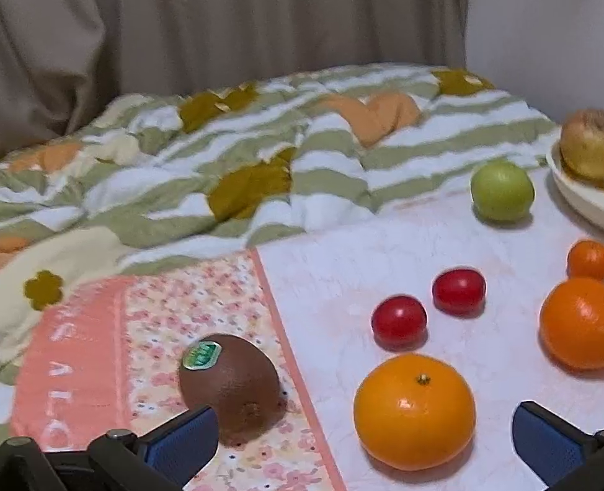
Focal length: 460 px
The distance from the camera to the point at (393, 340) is 26.5 cm.
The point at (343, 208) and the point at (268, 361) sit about 45.2 cm from each other.
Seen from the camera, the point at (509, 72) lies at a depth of 121.6 cm.
